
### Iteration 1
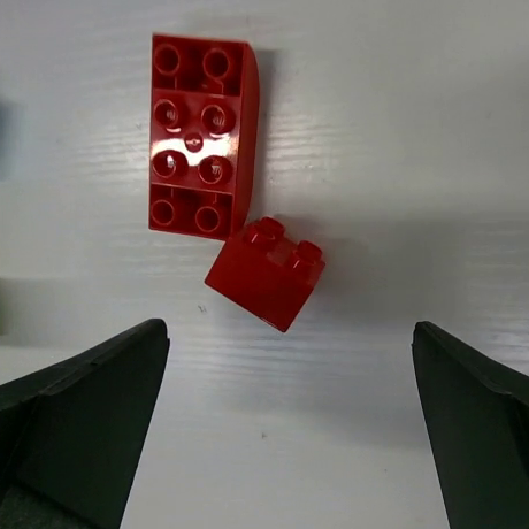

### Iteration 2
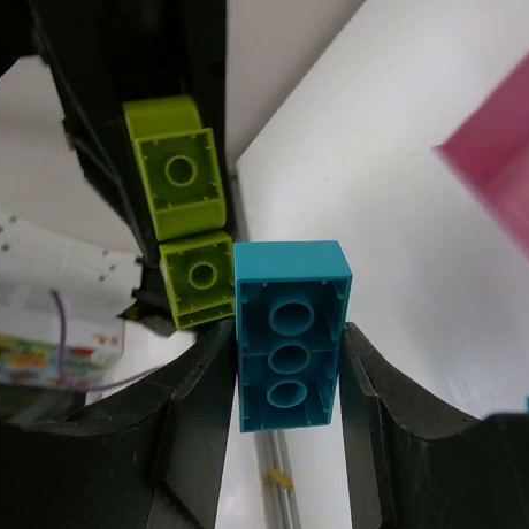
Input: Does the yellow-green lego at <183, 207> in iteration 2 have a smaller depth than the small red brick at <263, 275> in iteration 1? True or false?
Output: False.
